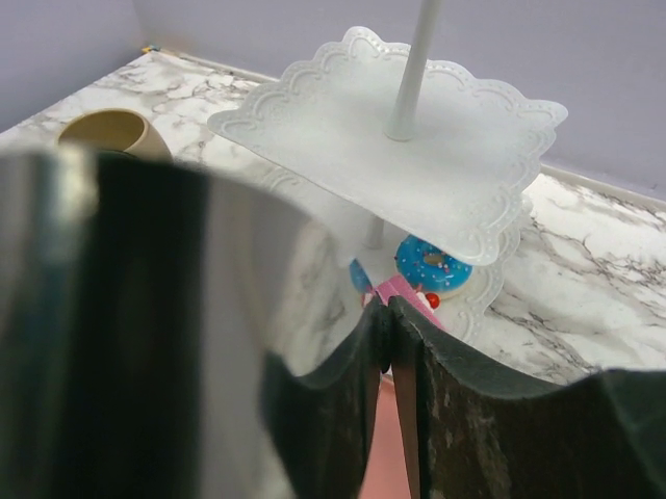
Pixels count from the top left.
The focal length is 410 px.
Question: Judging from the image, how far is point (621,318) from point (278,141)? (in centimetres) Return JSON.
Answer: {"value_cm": 32.6}

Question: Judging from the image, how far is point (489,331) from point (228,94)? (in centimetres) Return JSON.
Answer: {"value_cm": 47.8}

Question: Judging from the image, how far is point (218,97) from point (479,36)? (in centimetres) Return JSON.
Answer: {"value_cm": 35.5}

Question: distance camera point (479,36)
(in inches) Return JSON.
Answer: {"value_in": 17.4}

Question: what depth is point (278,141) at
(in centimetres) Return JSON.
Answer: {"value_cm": 29.2}

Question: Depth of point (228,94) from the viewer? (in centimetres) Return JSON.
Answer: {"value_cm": 58.8}

